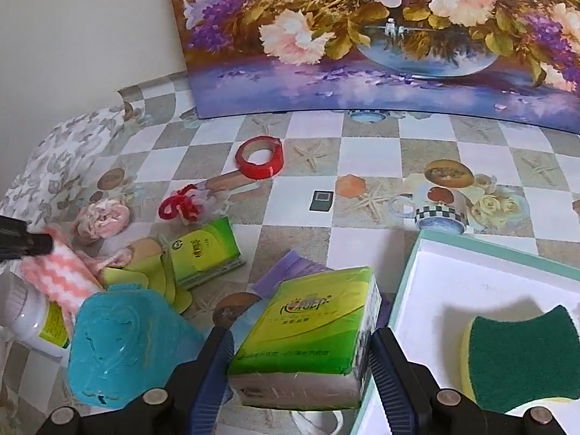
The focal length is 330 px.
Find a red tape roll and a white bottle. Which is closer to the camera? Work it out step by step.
Red tape roll: pixel (252, 170), depth ≈ 34.0 cm
White bottle: pixel (17, 305), depth ≈ 20.6 cm
Depths: 20.6 < 34.0
Closer to the camera: white bottle
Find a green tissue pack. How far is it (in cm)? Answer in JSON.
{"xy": [302, 356], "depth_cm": 9.9}
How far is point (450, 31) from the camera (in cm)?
28.1
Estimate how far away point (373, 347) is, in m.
0.109
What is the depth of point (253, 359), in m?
0.104
